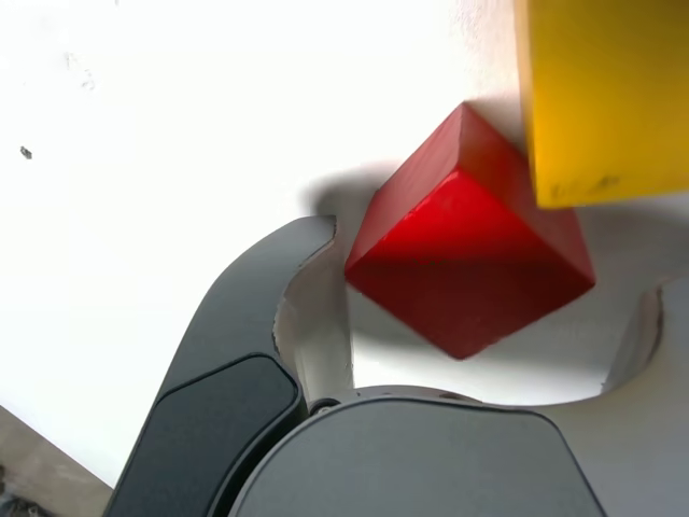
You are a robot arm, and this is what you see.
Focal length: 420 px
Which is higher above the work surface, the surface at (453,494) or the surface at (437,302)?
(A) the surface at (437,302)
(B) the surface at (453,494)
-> B
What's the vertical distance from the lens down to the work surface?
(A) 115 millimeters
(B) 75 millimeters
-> A
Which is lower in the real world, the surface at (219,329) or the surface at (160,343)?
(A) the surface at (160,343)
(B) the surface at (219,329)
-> A
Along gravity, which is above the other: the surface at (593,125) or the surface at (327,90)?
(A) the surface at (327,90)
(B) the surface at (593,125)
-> B
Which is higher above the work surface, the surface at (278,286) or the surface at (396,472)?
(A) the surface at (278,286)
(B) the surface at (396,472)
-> B
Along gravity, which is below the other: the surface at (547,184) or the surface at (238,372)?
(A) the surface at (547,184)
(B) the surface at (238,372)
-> A
